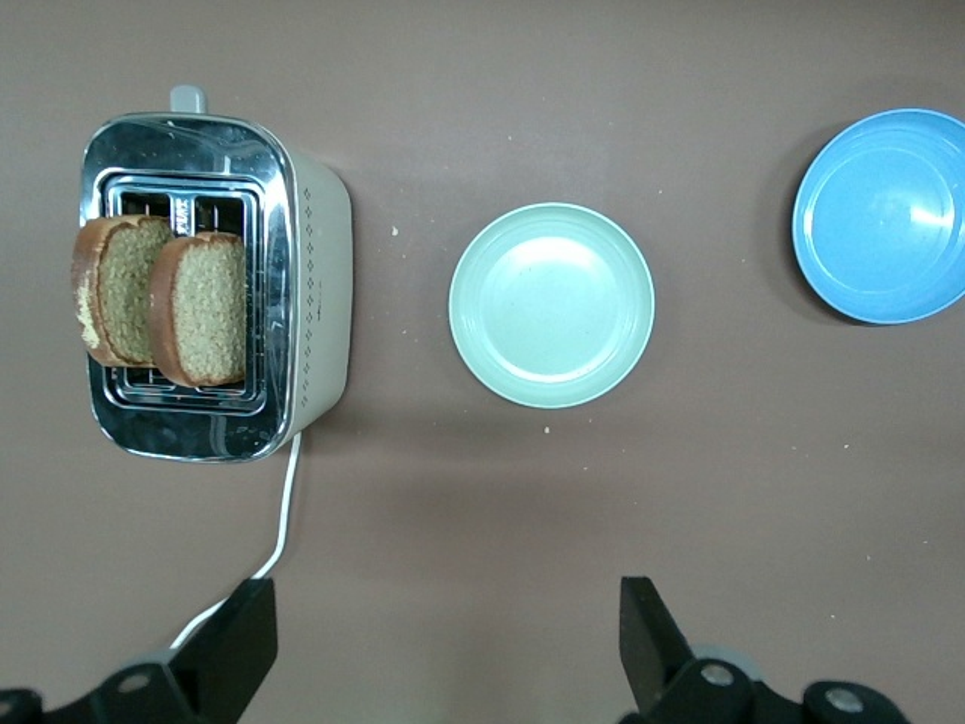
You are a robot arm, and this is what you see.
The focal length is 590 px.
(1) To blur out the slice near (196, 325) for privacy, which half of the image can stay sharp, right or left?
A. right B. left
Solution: A
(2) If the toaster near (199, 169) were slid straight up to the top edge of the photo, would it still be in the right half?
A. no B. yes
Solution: A
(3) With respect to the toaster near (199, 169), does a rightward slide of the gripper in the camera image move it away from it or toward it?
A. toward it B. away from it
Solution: B
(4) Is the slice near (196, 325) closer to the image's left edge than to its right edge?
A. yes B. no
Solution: A
